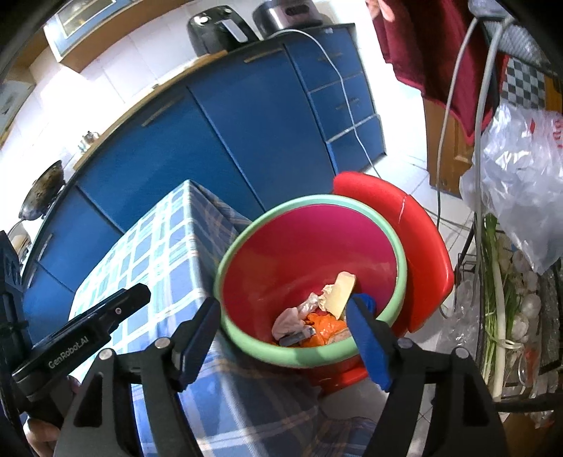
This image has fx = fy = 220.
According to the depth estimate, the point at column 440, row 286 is 193 millimeters from the camera.
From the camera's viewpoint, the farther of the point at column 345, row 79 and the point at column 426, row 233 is the point at column 345, row 79.
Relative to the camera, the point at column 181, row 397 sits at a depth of 144 millimeters.
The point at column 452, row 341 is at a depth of 318 millimeters.
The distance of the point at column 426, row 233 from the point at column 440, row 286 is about 67 millimeters.
